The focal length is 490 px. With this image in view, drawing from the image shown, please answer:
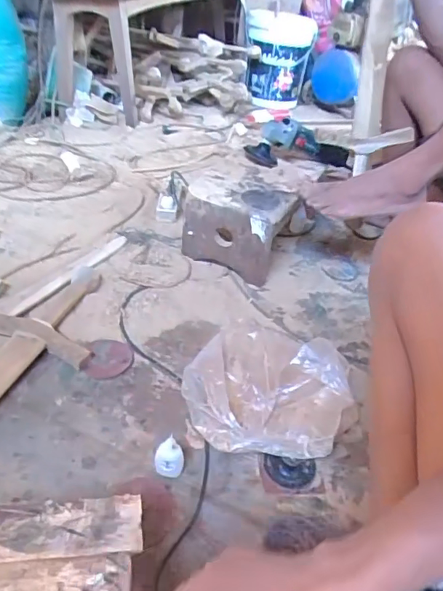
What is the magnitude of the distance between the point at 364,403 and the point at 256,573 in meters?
0.618

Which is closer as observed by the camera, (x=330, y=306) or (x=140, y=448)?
(x=140, y=448)

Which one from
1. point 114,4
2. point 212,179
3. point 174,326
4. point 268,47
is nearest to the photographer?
point 174,326

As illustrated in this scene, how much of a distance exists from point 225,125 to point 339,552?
1.736 meters

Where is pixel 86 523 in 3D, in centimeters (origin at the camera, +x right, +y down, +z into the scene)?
(-14.3, 24.3, 52.2)

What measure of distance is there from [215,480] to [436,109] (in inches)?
46.05

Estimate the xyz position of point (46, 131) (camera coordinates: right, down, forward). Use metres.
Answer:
(-0.610, -0.569, 1.671)

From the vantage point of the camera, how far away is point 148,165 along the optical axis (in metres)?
1.557

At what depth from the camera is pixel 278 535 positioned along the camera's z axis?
0.661m

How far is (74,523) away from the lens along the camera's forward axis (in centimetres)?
52.2

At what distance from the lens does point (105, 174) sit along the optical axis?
4.800 ft

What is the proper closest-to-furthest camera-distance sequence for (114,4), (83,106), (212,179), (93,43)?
(212,179) → (114,4) → (83,106) → (93,43)

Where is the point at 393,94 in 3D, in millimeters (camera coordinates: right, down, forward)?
(408, -477, 1138)

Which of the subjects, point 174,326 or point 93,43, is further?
point 93,43

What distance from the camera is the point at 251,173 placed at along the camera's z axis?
3.823 ft

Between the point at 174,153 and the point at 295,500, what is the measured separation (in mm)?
1232

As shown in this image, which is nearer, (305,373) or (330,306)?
(305,373)

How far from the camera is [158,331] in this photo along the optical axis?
1000mm

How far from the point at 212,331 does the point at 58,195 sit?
2.169ft

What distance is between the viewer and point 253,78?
2.026 meters

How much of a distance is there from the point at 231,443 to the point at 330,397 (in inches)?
6.92

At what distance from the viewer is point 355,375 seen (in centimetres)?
97.0

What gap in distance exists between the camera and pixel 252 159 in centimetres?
120.2
